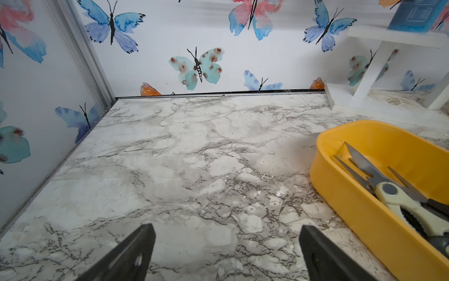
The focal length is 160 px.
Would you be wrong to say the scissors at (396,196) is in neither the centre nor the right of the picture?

yes

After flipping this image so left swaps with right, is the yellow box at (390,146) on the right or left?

left

